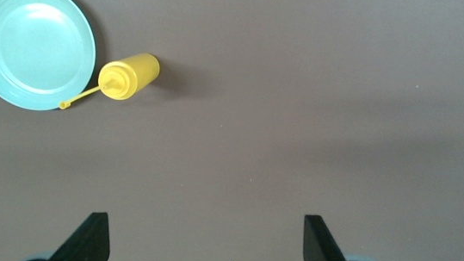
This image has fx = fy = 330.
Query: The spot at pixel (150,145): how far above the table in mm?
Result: 0 mm
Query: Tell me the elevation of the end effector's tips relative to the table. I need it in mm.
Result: 389 mm
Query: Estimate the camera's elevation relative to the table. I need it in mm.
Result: 536 mm
